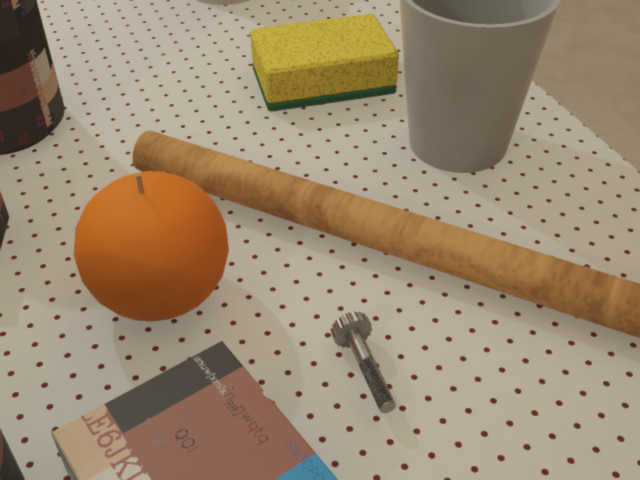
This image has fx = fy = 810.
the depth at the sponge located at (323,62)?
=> 51.8 cm.
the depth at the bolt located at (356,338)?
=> 37.5 cm.
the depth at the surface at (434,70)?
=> 43.6 cm.
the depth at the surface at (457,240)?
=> 40.6 cm.
